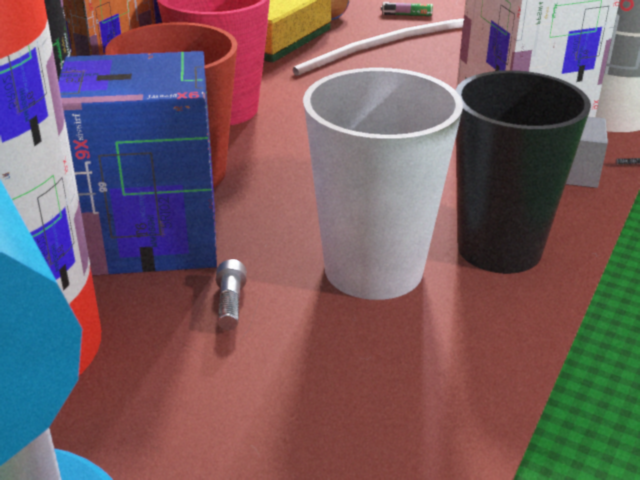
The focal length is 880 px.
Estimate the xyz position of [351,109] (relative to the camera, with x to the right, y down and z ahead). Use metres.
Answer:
(0.016, -0.066, 0.446)

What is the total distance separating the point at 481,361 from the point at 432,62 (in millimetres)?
343

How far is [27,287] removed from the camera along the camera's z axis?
19.9 centimetres

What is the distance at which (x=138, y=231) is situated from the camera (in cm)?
44.8

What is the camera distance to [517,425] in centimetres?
37.7

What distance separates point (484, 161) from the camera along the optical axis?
16.79 inches

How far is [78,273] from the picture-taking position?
382 millimetres

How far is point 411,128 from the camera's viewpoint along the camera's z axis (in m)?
0.448

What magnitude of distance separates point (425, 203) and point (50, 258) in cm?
17.1

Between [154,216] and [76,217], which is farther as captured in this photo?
[154,216]

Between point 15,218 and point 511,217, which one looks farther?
point 511,217

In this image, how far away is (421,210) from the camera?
41.6cm

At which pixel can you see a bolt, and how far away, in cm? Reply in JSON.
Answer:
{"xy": [230, 292], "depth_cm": 43.1}

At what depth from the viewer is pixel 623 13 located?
554 millimetres

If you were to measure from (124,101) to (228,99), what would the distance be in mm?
107

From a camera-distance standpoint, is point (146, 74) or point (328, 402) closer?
point (328, 402)

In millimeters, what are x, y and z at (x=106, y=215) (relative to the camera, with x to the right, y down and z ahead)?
(-107, -12, 441)

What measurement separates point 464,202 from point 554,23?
15.4 cm

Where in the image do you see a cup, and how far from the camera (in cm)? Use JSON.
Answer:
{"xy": [513, 164], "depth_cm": 42.0}
